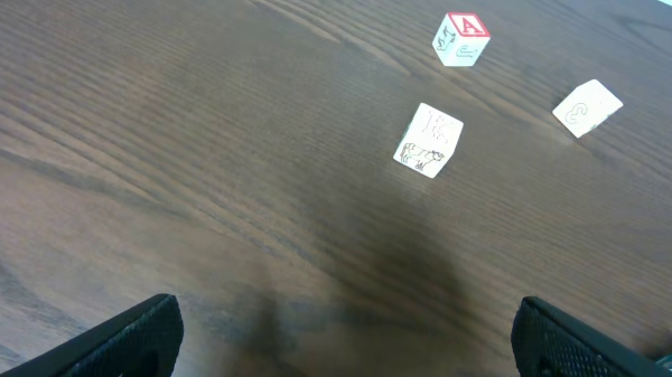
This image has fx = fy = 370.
The surface at (413, 62) — depth? Report lengths in centimetres.
29.6 centimeters
Is the surface at (670, 191) out past 10 centimeters from the camera?
yes
closer to camera: the surface at (147, 38) or the surface at (54, 247)?
the surface at (54, 247)
Distance, the surface at (112, 335) to the surface at (413, 62)? Report lengths in centimetres.
28.3 centimeters
